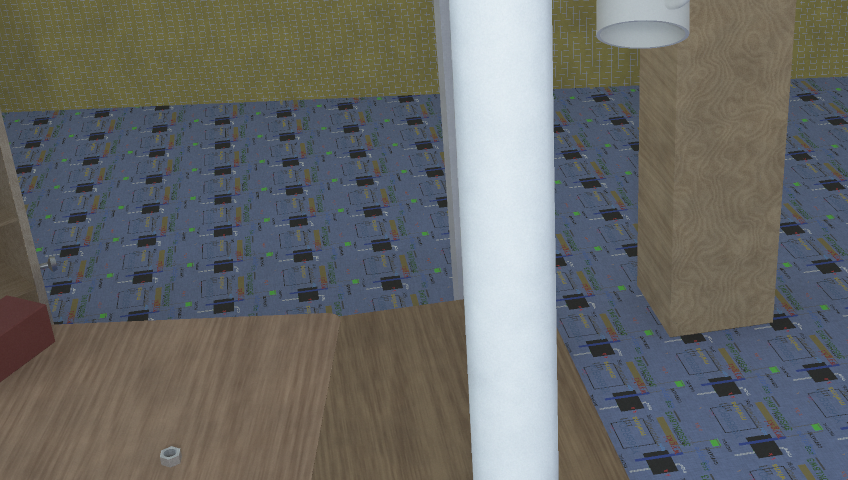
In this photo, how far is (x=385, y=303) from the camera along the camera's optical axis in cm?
270.4

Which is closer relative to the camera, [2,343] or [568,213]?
[2,343]

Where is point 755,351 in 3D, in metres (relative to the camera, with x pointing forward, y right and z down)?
(2.433, 0.665, 0.224)

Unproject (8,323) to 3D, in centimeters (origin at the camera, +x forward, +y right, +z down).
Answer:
(116.2, -39.8, 8.0)

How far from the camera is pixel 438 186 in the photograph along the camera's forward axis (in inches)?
127.03

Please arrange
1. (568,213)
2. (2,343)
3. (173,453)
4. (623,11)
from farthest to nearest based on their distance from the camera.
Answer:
1. (568,213)
2. (2,343)
3. (173,453)
4. (623,11)

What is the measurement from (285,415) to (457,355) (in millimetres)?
174

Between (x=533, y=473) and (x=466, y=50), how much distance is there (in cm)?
19.6

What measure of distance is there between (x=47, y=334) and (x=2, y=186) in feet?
4.486

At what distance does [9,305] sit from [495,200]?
32.92 inches

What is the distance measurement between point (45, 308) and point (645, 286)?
166.5 cm

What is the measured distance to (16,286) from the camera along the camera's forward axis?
254.1 cm

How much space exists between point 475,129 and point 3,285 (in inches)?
89.21

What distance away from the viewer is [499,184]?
481mm

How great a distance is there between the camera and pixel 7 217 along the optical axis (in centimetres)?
246.2

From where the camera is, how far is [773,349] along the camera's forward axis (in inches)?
95.85

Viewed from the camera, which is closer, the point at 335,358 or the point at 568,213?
the point at 335,358

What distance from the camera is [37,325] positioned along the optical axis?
3.891 feet

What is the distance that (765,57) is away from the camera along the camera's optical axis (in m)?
2.241

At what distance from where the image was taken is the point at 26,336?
1.175m

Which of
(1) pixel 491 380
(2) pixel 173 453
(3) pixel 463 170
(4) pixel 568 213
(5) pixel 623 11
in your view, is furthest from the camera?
(4) pixel 568 213

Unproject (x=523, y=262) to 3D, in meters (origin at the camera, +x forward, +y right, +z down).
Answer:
(0.496, 0.041, 0.009)
